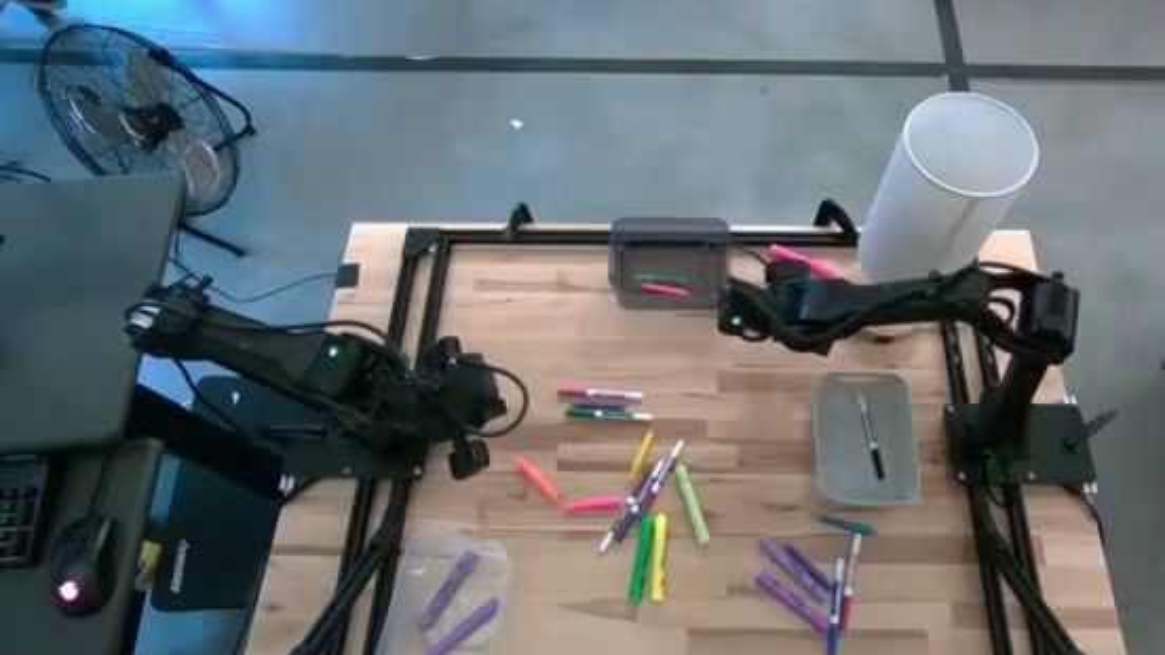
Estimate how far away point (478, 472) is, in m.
0.804
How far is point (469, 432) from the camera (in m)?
0.835
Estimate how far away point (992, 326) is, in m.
0.703
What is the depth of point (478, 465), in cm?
79.5
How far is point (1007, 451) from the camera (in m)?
0.928
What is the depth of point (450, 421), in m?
0.718
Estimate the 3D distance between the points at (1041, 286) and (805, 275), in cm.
32.1
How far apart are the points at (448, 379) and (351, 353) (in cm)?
12.5
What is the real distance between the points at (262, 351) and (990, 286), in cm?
76.4
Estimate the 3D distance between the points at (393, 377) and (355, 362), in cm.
4.0
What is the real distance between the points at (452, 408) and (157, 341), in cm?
33.8
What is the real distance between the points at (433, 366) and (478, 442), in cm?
12.5
